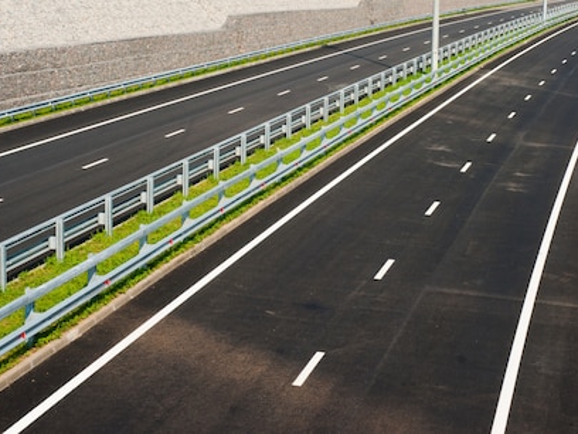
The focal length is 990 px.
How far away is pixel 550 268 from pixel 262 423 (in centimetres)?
1041

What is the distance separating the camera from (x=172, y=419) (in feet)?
48.9

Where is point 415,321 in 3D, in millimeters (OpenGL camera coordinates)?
(2463, -2023, -19264)

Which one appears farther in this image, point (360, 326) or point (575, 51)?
point (575, 51)

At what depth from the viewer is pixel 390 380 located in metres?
16.5

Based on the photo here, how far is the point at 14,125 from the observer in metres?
41.3

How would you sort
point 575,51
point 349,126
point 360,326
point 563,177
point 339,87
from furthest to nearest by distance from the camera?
point 575,51 → point 339,87 → point 349,126 → point 563,177 → point 360,326

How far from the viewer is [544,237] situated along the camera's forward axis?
83.3 feet

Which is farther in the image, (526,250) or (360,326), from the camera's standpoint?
(526,250)

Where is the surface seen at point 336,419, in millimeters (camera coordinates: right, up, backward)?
(717, -3049, -15004)

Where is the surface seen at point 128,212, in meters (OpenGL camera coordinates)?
(-4.34, 0.13, -26.93)

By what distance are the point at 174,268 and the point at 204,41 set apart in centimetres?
3971

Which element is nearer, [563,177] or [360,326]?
[360,326]

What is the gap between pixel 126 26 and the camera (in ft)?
215

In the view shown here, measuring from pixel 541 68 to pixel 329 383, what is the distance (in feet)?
160

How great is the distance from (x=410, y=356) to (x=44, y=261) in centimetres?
921

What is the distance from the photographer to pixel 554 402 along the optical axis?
15.8 metres

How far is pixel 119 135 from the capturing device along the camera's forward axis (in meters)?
39.5

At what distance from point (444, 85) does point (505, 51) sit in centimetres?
1880

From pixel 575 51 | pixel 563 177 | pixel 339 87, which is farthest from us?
pixel 575 51

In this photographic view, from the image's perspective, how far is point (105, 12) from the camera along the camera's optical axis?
65209 millimetres

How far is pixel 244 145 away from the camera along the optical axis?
108 feet

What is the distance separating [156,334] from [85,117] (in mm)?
27514
